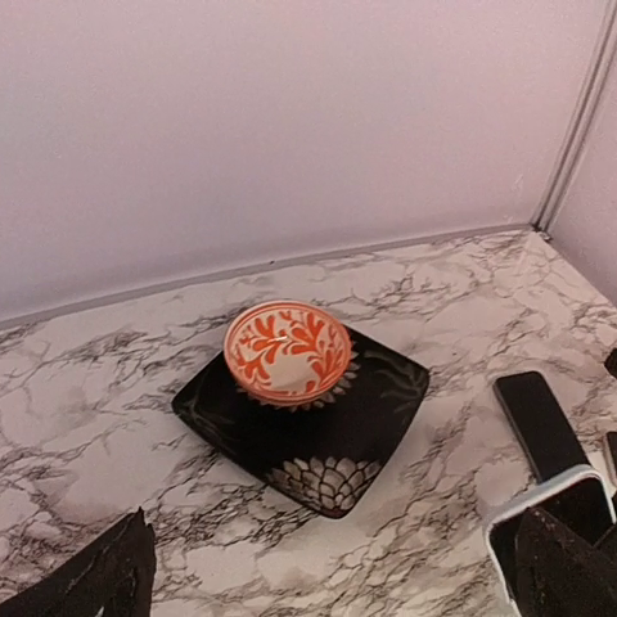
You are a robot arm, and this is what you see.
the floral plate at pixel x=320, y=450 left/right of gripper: Left.
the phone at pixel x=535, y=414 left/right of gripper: Right.
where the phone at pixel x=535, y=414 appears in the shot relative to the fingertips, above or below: Above.
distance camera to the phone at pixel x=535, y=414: 42.8 centimeters.
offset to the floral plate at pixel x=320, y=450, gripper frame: Left by 1.1 centimeters, down by 17.9 centimeters, forward by 23.2 centimeters.
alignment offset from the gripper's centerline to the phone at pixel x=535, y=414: Right by 22.0 centimeters, down by 18.7 centimeters.
